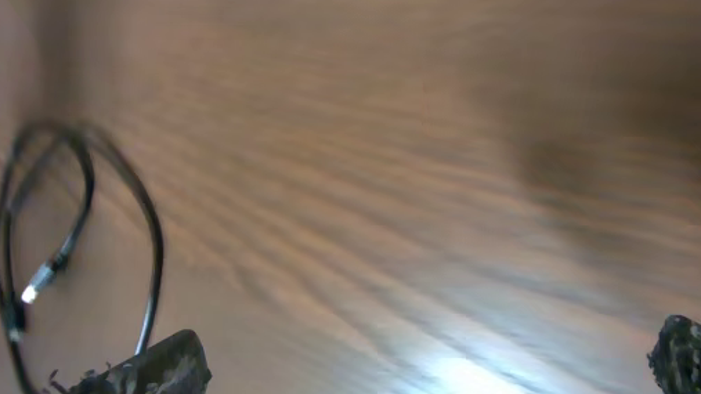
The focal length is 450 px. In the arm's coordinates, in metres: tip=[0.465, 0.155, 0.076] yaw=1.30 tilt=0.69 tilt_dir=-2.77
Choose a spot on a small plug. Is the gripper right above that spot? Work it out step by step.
Small plug: pixel (42, 285)
Going straight down, the gripper lands at: (515, 321)
Gap right in the image ≈ -0.351 m
Gap up in the image ≈ 0.001 m
Image right, in the arm's axes = (cos(yaw), sin(yaw)) = (cos(1.30), sin(1.30)) = (0.267, 0.964)
Image up, in the arm's axes = (-sin(yaw), cos(yaw)) = (-0.964, 0.267)
Move = gap right × image right + gap up × image up = -0.351 × (0.267, 0.964) + 0.001 × (-0.964, 0.267) = (-0.095, -0.338) m
New position = tip + move = (0.465, 0.155) + (-0.095, -0.338) = (0.370, -0.183) m
Distance to move = √((-0.095)² + (-0.338)²) = 0.351 m
Lined up (within 0.02 m)? 0.351 ≥ 0.02, so no
